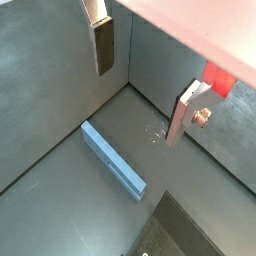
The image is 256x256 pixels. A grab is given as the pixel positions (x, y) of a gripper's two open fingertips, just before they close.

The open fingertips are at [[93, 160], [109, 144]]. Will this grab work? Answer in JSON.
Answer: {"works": true}

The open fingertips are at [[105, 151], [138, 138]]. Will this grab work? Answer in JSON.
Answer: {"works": false, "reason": "finger_hits_object"}

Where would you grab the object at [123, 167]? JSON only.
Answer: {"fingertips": [[104, 175], [119, 153]]}

